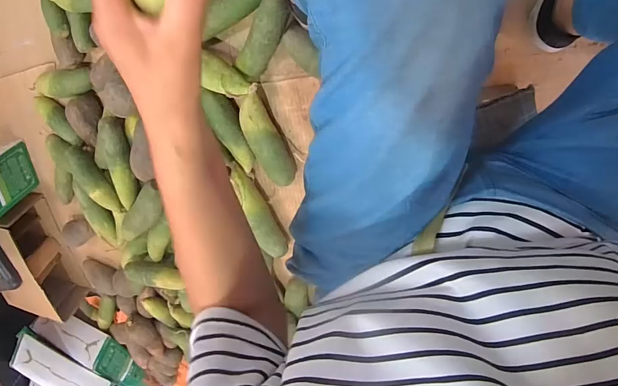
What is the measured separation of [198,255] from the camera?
12.03 inches

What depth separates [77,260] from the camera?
1151mm

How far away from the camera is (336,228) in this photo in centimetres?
34.2

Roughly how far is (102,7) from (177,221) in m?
0.155

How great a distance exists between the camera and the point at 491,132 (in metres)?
0.477

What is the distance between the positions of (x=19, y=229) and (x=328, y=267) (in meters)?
1.074

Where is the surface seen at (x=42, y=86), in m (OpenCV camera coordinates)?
(-0.636, -0.208, 0.806)

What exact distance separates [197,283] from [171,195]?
0.292 ft

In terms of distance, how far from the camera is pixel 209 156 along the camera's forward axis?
0.274 metres

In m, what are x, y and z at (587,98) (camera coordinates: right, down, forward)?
(0.248, -0.075, 0.303)

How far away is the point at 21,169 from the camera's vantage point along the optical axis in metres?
0.995

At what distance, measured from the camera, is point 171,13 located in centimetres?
18.8

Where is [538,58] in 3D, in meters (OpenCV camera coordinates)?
(0.375, -0.211, 0.578)

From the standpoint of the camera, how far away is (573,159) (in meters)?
0.314

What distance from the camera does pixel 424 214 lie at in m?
0.330
